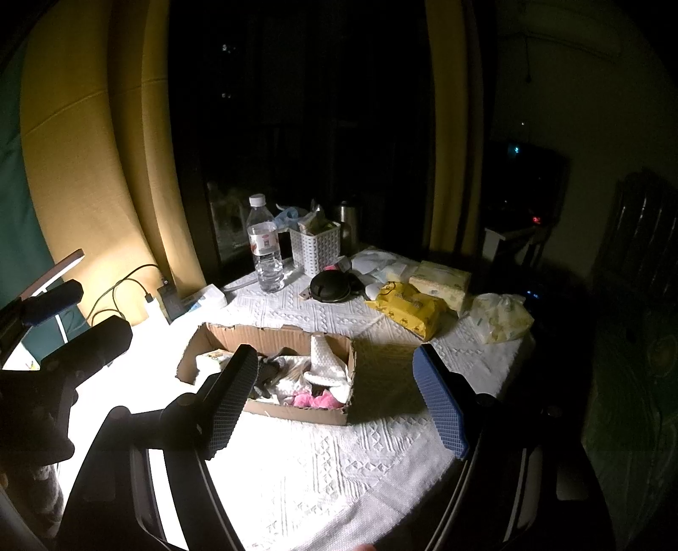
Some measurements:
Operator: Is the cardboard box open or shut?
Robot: Open
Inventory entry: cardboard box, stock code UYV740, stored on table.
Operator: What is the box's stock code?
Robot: The box's stock code is UYV740.
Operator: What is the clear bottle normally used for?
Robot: It is normally used for holding water or another drink.
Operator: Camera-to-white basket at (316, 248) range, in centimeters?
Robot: That's 60.1cm.
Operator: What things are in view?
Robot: A table with a white tablecloth holds a cardboard box of items, a plastic bottle, a woven-look basket, a black round case and yellow packs, with curtains behind.
